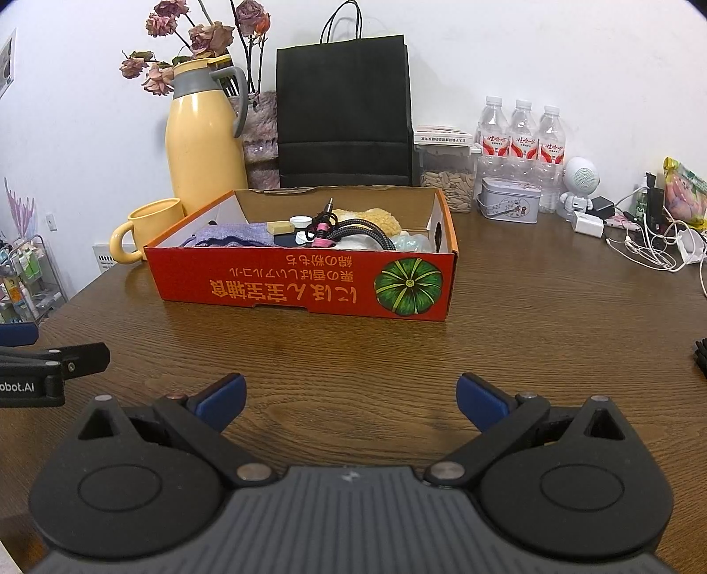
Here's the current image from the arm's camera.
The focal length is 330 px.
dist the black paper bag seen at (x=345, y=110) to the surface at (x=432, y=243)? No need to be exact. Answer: About 31 cm, straight-line.
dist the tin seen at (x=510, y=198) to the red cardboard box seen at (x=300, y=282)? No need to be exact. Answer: About 42 cm, straight-line.
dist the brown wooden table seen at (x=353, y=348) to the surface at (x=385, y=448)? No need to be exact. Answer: About 10 cm, straight-line.
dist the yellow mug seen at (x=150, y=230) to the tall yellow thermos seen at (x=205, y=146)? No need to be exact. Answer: About 16 cm, straight-line.
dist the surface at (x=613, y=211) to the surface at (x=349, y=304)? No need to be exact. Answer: About 63 cm, straight-line.
